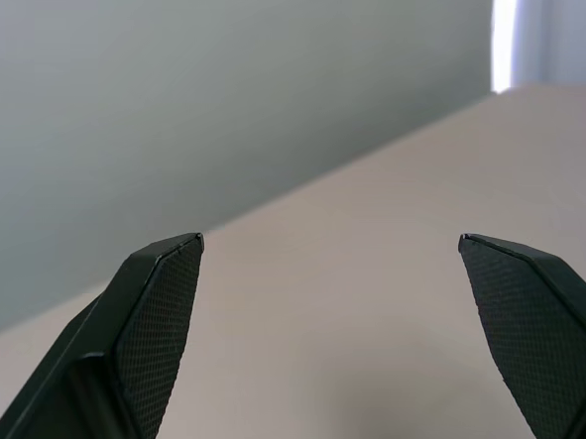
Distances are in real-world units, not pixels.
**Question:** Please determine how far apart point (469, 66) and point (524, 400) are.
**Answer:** Around 91.6 centimetres, point to point.

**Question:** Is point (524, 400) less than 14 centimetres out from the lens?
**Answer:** Yes

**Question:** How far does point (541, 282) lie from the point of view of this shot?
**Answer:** It's 7.0 centimetres away.

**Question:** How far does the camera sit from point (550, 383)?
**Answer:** Close to 6.9 centimetres.

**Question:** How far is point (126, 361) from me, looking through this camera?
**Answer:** Depth: 6.1 centimetres.

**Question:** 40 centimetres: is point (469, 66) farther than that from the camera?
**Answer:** Yes

